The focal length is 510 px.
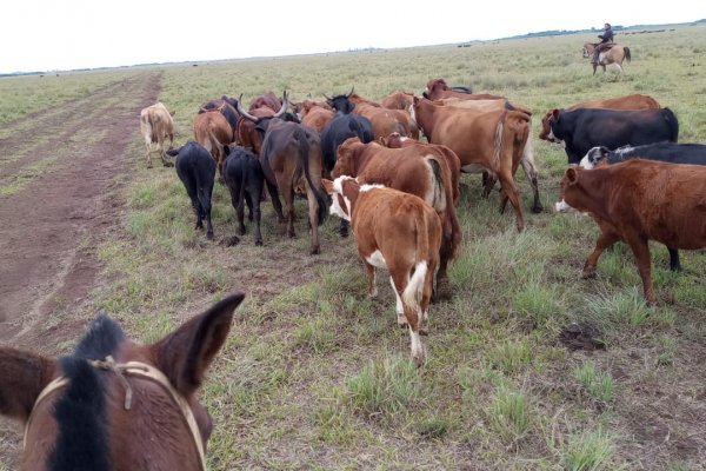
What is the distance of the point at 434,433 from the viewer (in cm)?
349

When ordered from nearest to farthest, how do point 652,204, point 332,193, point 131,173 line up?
point 652,204 → point 332,193 → point 131,173

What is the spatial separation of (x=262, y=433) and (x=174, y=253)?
405cm

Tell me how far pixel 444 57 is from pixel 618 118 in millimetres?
49146

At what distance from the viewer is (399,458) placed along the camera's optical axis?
3.32 m

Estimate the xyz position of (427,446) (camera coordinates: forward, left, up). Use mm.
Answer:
(3406, -495, -1400)

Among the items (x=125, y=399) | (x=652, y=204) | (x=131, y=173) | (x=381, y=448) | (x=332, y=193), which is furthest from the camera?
(x=131, y=173)

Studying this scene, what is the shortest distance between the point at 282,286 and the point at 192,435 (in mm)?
4670

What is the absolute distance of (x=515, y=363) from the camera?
4.13m

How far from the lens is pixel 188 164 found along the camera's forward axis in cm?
766

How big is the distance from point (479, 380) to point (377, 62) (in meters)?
54.7

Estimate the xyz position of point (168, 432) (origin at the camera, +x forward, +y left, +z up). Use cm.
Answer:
(124, 45, -48)

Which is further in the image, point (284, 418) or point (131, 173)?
point (131, 173)

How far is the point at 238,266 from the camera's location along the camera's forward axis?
21.6ft

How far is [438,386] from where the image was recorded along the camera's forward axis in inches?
156

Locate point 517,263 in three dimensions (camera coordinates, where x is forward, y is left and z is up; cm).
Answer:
(569, -182, -31)

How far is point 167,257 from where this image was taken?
6977 mm

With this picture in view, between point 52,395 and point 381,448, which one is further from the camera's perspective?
point 381,448

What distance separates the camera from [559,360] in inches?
166

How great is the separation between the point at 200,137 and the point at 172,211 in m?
2.79

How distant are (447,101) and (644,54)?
92.3 feet

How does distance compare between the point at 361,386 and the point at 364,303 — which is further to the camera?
the point at 364,303

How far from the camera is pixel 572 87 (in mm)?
19156
